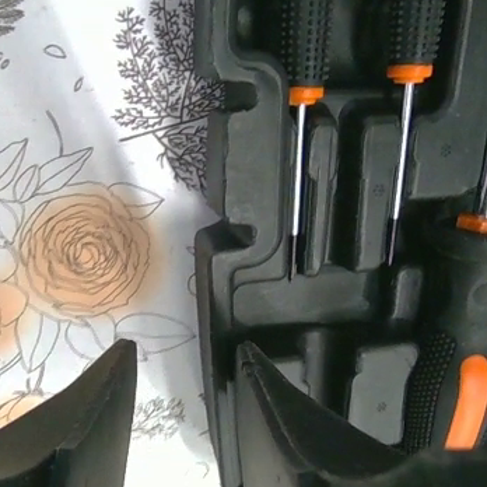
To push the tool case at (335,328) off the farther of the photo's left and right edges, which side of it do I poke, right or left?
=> Right
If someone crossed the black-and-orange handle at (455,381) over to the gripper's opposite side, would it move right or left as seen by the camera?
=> Left
